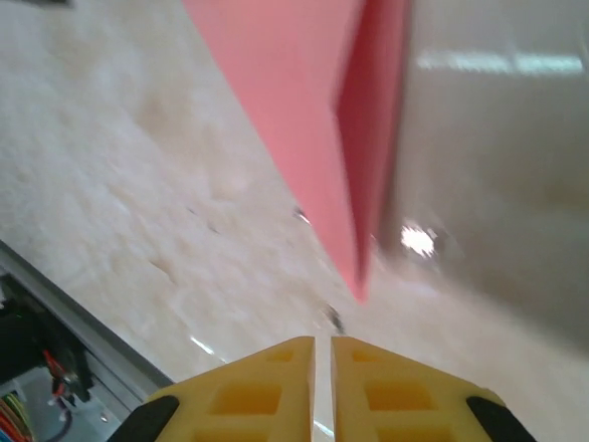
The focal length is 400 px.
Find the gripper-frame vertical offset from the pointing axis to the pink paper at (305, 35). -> up by 6.7 centimeters
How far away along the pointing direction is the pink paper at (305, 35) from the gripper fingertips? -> 5.1 centimeters
